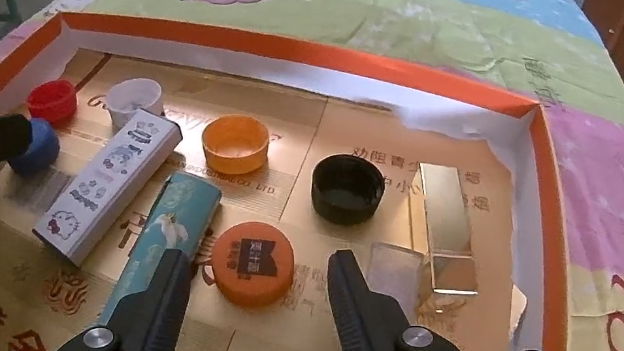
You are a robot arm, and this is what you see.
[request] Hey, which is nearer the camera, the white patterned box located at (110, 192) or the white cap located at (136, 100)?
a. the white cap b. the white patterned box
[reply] b.
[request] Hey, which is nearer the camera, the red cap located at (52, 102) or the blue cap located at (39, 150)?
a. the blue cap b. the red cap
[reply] a.
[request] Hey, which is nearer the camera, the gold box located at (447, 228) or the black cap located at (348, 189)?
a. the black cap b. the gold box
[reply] b.
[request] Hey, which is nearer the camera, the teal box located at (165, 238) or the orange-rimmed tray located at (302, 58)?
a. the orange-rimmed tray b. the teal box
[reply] b.
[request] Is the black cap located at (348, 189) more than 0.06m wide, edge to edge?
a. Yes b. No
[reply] b.
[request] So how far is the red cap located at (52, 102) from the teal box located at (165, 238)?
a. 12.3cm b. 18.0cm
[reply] a.
